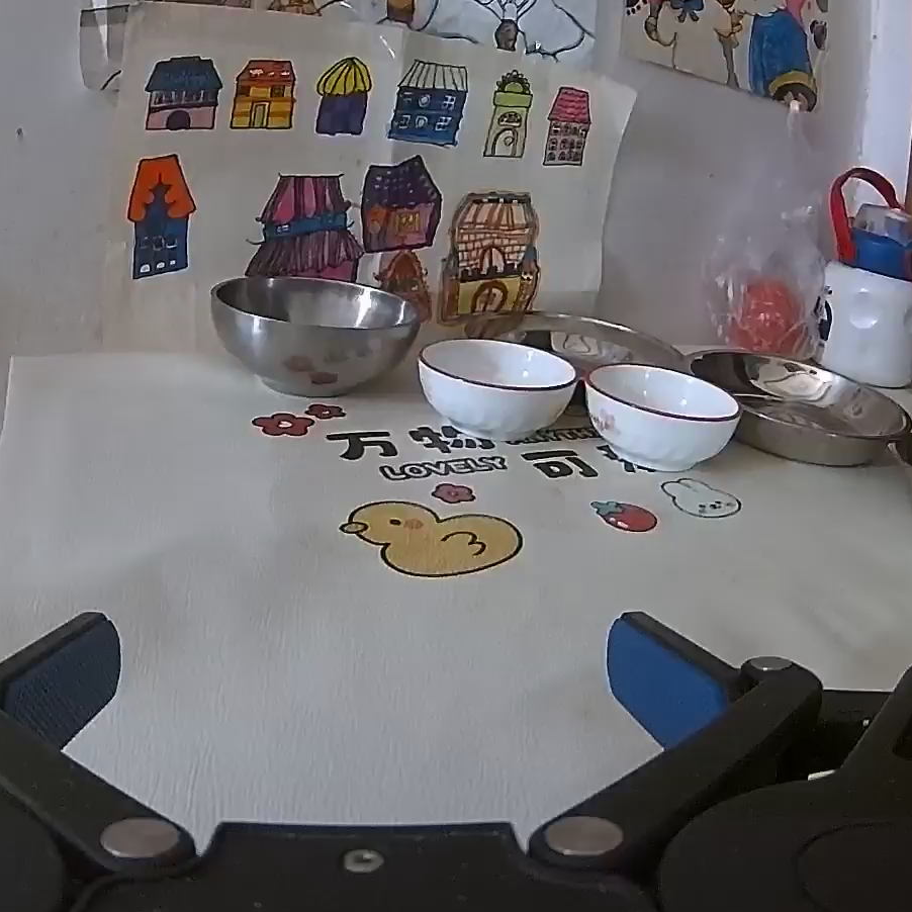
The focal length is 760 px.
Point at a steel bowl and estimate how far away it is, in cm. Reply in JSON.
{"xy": [312, 337], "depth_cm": 41.1}
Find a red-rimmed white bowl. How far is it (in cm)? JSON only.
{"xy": [660, 419], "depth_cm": 35.4}
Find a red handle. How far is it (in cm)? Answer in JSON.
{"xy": [857, 172], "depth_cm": 56.7}
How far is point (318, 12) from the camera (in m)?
0.443
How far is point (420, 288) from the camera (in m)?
0.540
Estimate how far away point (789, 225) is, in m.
0.597
